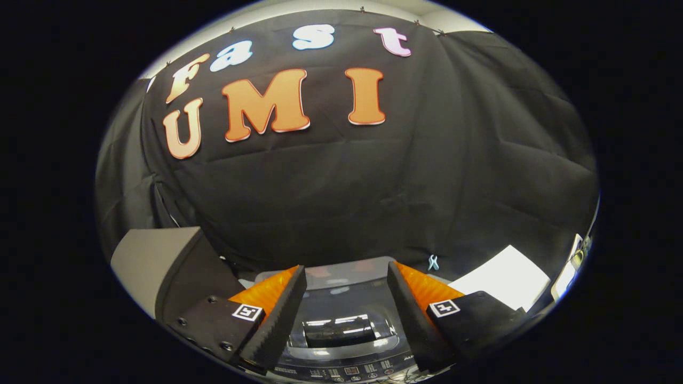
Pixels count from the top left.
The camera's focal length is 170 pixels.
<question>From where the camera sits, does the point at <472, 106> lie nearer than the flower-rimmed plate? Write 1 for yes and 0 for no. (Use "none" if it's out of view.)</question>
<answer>none</answer>
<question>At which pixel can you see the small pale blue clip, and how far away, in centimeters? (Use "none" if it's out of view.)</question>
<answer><433, 262>, 99.3 cm</answer>
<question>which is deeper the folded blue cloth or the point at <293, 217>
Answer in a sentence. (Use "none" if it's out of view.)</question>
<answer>none</answer>
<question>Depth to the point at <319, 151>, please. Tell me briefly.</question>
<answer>Estimated at 69.5 cm.</answer>
